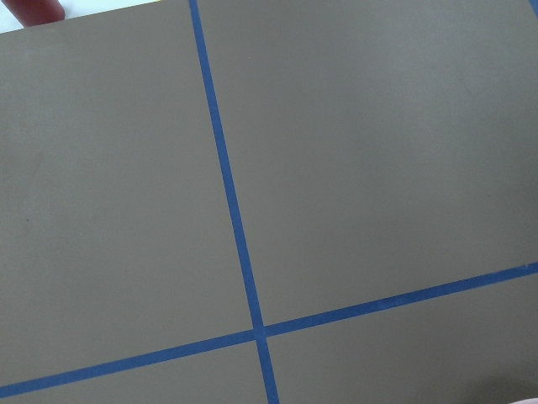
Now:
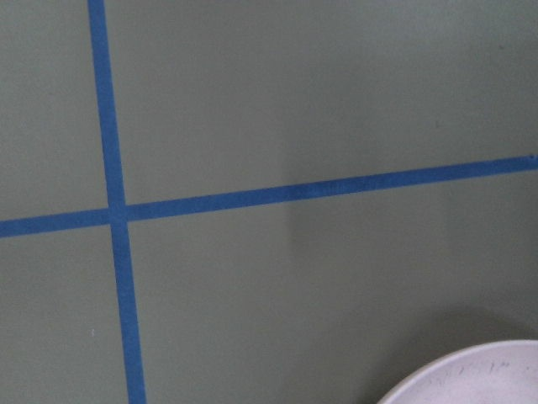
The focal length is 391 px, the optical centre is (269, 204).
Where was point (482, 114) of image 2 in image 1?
[487, 241]
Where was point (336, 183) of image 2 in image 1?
[398, 298]
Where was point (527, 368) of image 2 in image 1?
out of view
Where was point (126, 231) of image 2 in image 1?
[266, 344]
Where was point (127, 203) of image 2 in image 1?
[264, 324]
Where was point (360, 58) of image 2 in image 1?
[399, 214]
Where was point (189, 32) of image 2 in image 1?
[290, 211]
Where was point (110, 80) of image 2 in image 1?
[246, 246]
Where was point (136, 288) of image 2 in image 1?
[276, 382]
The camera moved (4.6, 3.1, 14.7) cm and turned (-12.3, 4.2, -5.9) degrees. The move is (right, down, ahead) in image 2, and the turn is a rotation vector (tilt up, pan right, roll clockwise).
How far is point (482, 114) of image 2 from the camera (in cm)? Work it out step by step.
Same point in image 1: (487, 241)
Lens distortion: small
Without the rotation = (487, 241) rotated by (12.3, -4.2, 5.9) degrees = (450, 177)
Shift in y = 177 - 114 = 63 px
Pixels from centre = 177 - 204 = -27 px
Depth = (focal length * move down - pixels from centre * move ahead) / shift = (391 * 3.1 - (-27) * 14.7) / 63 = (1212.1 - (-396.9)) / 63 = 1609 / 63 = 25.5 cm
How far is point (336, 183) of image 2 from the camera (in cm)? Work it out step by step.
Same point in image 1: (398, 298)
Lens distortion: small
Without the rotation = (398, 298) rotated by (12.3, -4.2, 5.9) degrees = (358, 222)
Shift in y = 222 - 183 = 39 px
Pixels from centre = 222 - 204 = 18 px
Depth = (focal length * move down - pixels from centre * move ahead) / shift = (391 * 3.1 - 18 * 14.7) / 39 = (1212.1 - 264.6) / 39 = 947.5 / 39 = 24.3 cm
